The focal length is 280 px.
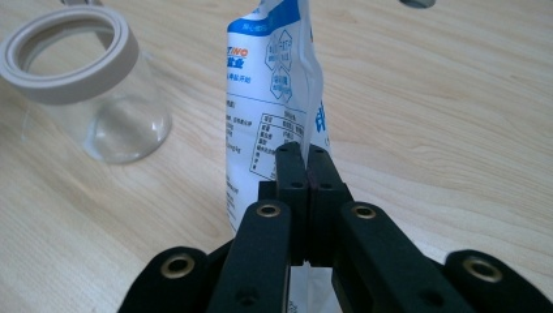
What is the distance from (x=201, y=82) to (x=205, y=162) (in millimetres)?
94

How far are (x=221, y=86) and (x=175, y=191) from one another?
116 mm

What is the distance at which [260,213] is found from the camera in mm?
72

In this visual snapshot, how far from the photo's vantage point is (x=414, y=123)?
25.9 cm

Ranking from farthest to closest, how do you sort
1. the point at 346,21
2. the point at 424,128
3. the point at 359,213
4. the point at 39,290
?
1. the point at 346,21
2. the point at 424,128
3. the point at 39,290
4. the point at 359,213

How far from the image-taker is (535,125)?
25.7 cm

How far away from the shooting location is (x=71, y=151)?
0.804ft

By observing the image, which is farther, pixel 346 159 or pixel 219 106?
pixel 219 106

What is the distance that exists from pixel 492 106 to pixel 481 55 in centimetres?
7.4

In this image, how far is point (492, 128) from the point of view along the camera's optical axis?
256 mm

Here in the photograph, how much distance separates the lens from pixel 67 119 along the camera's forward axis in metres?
0.184

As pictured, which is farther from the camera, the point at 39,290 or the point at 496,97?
the point at 496,97

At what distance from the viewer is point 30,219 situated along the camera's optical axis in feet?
0.702

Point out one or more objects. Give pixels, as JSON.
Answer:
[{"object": "clear glass jar", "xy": [90, 91]}]

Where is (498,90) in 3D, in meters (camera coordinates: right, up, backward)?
(0.221, 0.065, -0.279)

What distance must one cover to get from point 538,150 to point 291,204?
27.6cm

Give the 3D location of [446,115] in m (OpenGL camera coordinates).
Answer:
(0.160, 0.038, -0.264)

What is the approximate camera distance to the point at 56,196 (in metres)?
0.224
